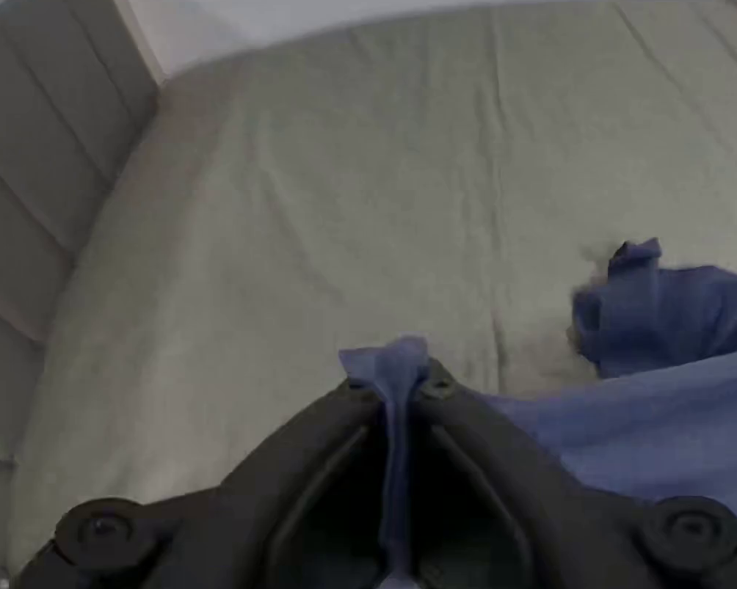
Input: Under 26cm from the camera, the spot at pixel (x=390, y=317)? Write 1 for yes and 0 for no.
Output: 0
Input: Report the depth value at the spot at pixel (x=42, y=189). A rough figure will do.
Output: Roughly 48cm.
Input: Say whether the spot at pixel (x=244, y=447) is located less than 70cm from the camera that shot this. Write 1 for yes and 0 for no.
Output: 1
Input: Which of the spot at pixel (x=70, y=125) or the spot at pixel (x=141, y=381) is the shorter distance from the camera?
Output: The spot at pixel (x=141, y=381), by the look of it.
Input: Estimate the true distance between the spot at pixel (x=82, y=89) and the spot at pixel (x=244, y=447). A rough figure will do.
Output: Somewhere around 62cm.
